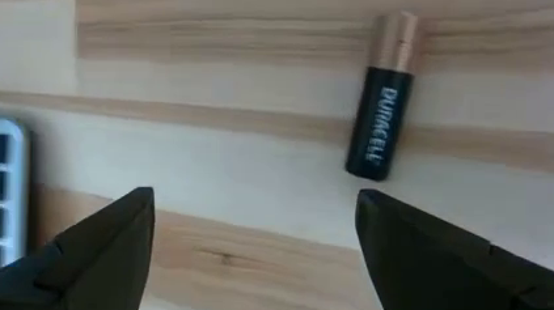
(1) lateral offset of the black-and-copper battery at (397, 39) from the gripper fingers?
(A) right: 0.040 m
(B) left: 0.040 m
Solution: A
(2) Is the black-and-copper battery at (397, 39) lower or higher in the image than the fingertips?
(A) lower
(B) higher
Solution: B
